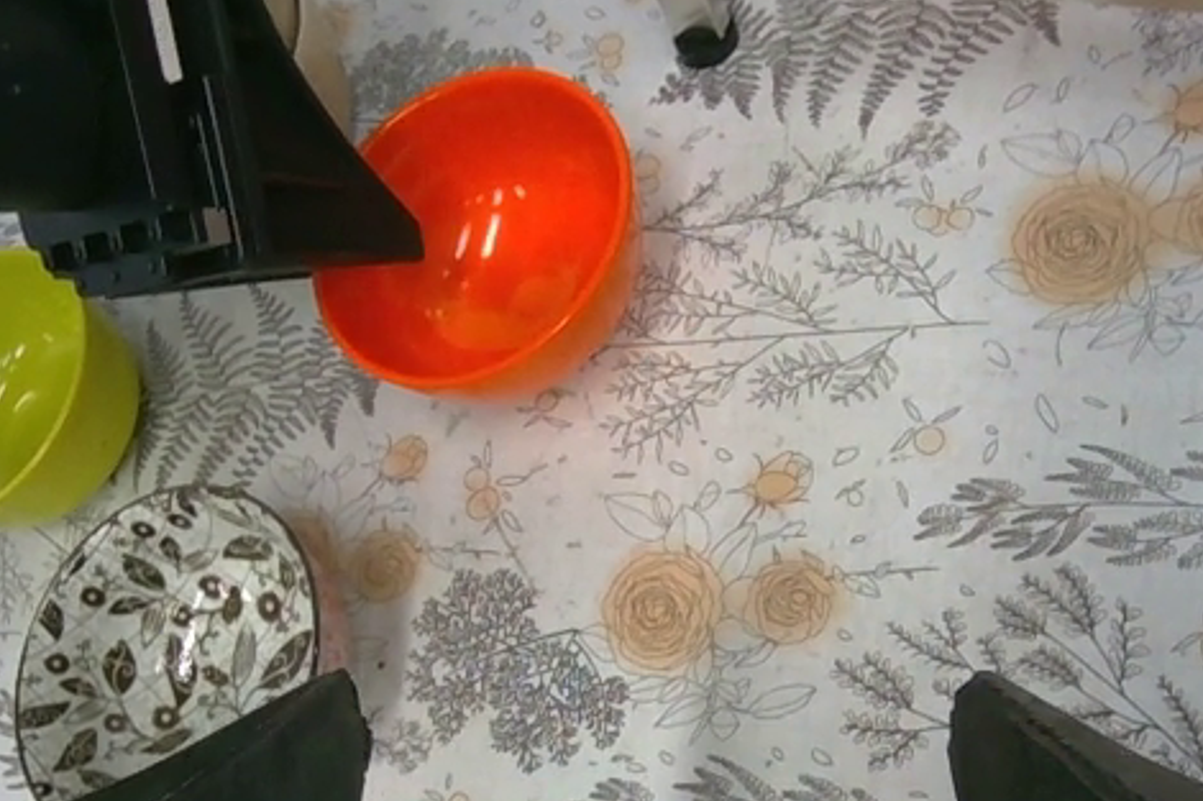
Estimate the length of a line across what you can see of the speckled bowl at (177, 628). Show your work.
True size ≈ 10.3 cm
Edges: (15, 701), (300, 549)
Size in the image = √((300 − 15)² + (701 − 549)²) = 323 px
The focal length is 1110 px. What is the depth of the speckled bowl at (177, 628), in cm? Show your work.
Depth = focal length × true size ÷ size in the image = 1110 × 10.3 ÷ 323 = 35.4 cm
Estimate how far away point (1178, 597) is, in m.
0.30
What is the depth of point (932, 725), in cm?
31.5
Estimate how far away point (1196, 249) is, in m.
0.33
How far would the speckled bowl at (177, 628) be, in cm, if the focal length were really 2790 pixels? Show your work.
Depth = focal length × true size ÷ size in the image = 2790 × 10.3 ÷ 323 = 89.0 cm
